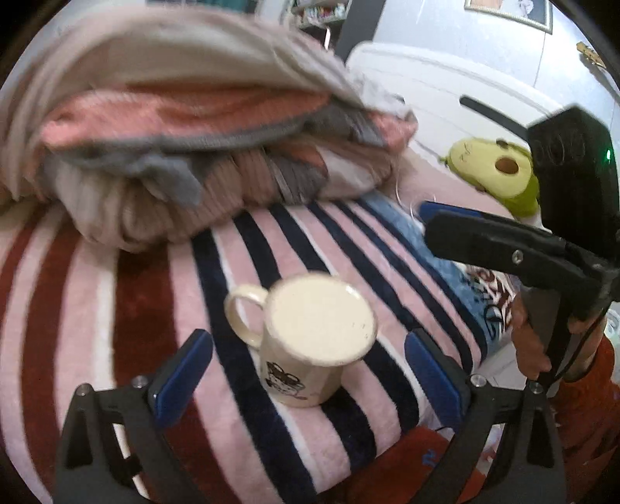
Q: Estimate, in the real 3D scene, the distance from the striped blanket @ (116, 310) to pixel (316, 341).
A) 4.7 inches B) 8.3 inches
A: B
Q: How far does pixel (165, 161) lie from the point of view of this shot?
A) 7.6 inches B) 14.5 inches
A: A
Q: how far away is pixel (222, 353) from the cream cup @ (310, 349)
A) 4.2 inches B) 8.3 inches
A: A
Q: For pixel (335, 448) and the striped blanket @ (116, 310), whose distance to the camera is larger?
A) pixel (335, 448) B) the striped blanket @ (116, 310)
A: B
